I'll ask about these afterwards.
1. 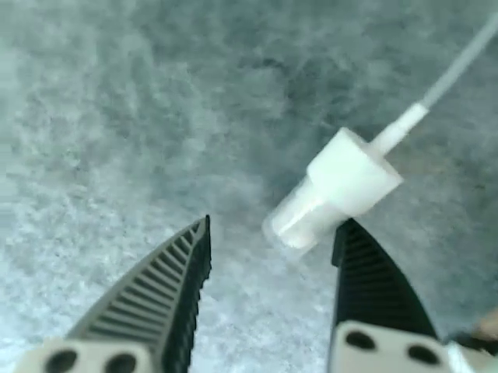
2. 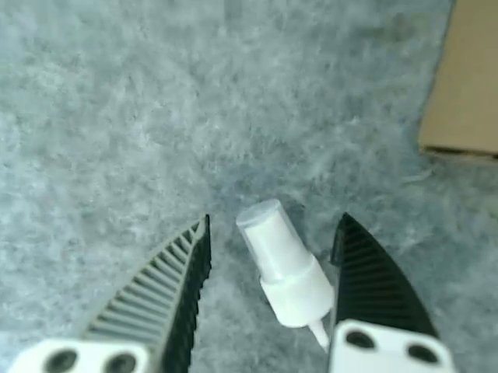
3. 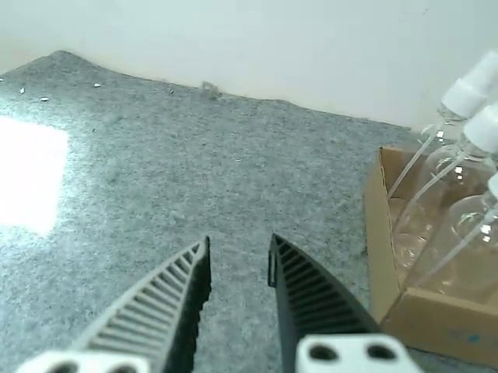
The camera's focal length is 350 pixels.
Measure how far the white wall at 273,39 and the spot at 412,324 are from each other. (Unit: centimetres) 38.2 cm
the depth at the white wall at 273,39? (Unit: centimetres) 46.4 cm
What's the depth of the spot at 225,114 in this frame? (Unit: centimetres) 47.2 cm
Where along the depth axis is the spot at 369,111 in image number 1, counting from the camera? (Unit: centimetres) 12.2 cm
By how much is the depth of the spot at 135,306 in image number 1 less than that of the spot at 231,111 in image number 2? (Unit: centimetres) 5.1 cm
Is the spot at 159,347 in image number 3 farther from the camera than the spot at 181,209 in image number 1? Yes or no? no
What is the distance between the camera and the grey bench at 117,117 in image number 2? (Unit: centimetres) 14.0 cm
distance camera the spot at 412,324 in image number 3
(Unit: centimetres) 20.7 cm
